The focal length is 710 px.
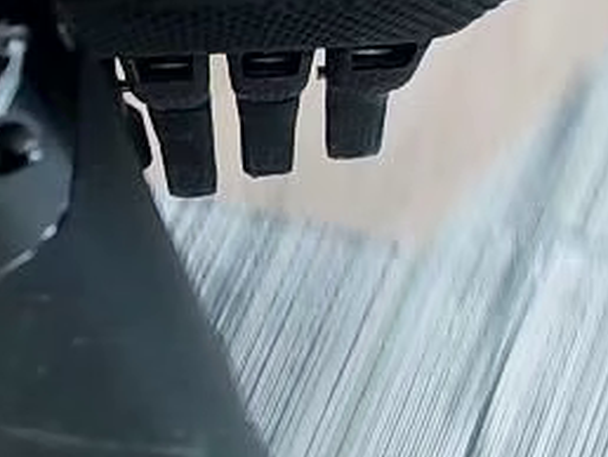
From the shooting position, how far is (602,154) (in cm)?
69.6

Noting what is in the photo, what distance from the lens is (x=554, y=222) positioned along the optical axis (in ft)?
2.206

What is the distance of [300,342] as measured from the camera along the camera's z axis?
61.7cm

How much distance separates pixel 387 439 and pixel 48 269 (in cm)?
56.5

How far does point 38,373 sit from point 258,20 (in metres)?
0.048

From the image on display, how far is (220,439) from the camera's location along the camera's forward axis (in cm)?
10.5

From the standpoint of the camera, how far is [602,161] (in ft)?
2.278

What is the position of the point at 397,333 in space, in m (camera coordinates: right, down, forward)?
(0.077, 0.091, 0.629)

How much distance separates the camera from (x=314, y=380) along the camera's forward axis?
0.609 m

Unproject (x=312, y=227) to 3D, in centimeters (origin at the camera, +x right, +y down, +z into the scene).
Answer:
(0.5, -0.1, 64.8)

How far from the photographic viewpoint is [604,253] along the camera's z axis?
2.194 ft

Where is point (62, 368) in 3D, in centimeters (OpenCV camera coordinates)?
(-2.9, 1.7, 8.1)

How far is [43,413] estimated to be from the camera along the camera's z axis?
0.084 metres

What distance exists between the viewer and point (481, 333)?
2.089 ft

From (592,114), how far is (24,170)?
0.709 metres
